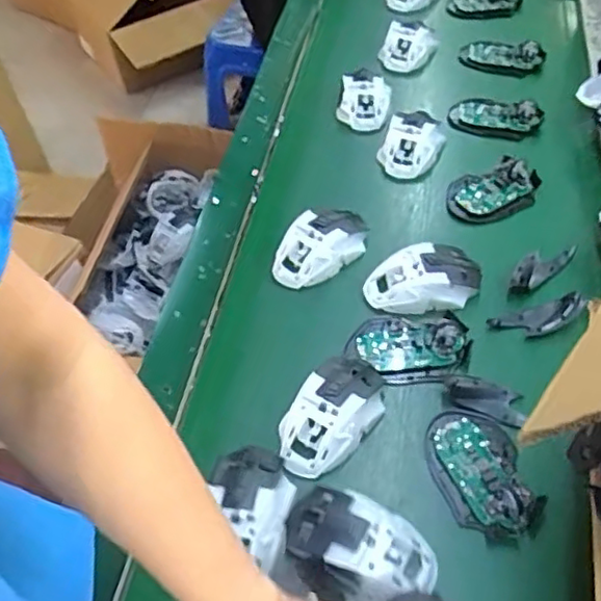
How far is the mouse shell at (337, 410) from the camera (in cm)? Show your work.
Edges: (370, 366), (285, 469)
Actual size: about 11.5 cm
Size in the image = sqrt((370 - 285)^2 + (469 - 366)^2) = 134 px
Focal length: about 660 px
Depth = focal length * actual size / size in the image = 660 * 11.5 / 134 = 56.6 cm
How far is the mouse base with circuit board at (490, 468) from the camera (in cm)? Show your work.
Edges: (442, 412), (517, 540)
Actual size: about 12.1 cm
Size in the image = sqrt((517 - 442)^2 + (540 - 412)^2) = 148 px
Depth = focal length * actual size / size in the image = 660 * 12.1 / 148 = 54.0 cm
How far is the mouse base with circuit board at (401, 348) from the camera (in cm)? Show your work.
Edges: (344, 351), (471, 346)
Actual size: about 11.9 cm
Size in the image = sqrt((471 - 344)^2 + (351 - 346)^2) = 127 px
Depth = focal length * actual size / size in the image = 660 * 11.9 / 127 = 61.8 cm
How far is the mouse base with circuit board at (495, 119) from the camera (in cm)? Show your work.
Edges: (447, 117), (543, 120)
Actual size: about 12.1 cm
Size in the image = sqrt((543 - 447)^2 + (120 - 117)^2) = 96 px
Depth = focal length * actual size / size in the image = 660 * 12.1 / 96 = 83.2 cm
